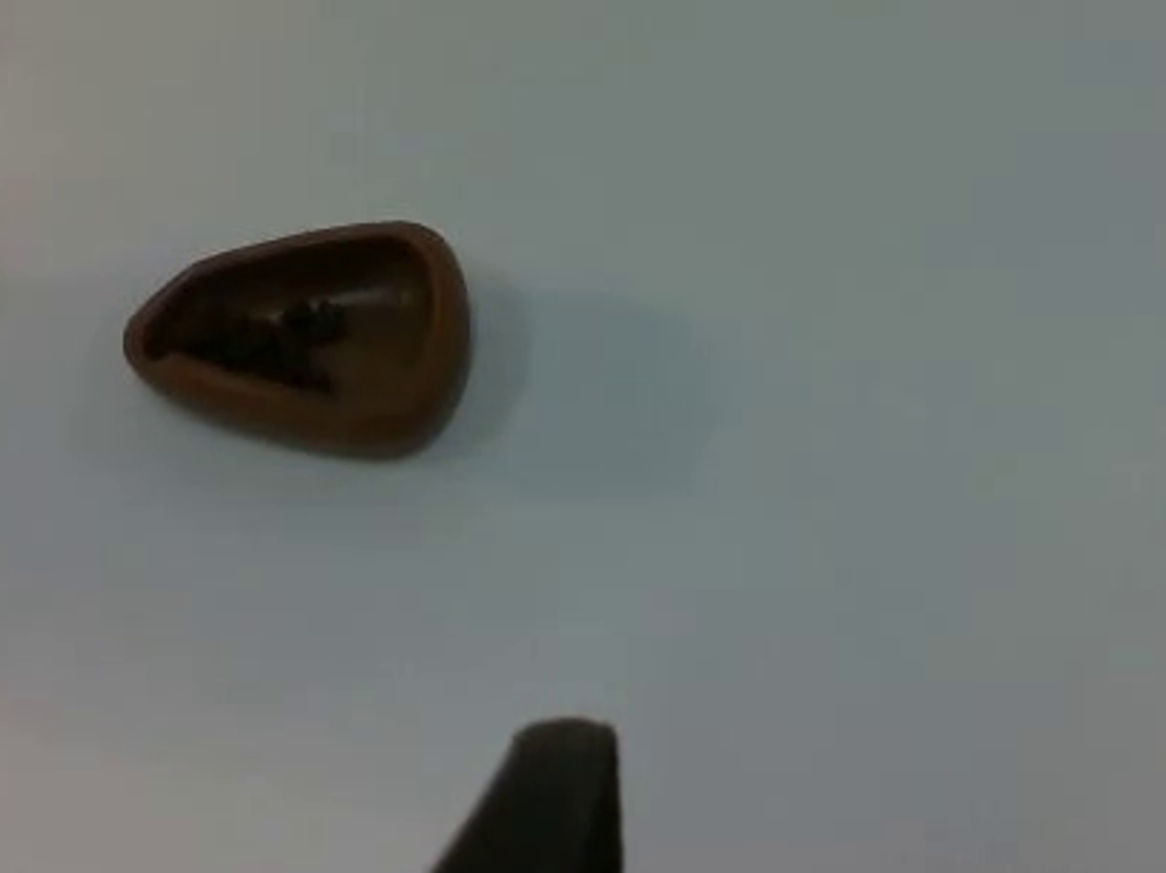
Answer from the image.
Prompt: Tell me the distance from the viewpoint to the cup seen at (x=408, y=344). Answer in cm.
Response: roughly 50.1 cm

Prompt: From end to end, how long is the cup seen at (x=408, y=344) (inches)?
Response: roughly 3.8 in

